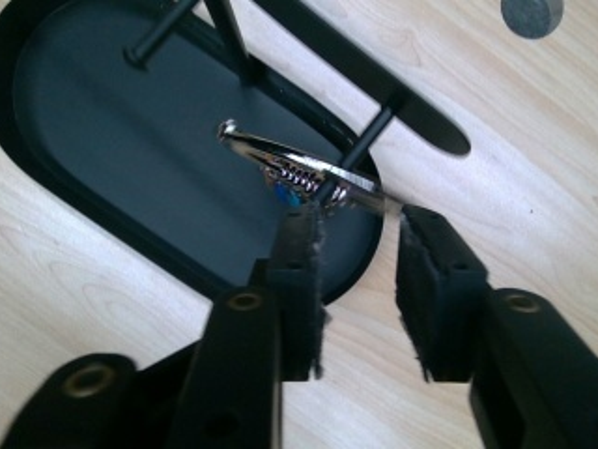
- the rack bar located at (352, 72) depth value: 0.12 meters
- Euclidean distance pixel (197, 274) to the rack bar located at (352, 72): 0.23 meters
- pixel (434, 36) camera distance: 0.30 meters
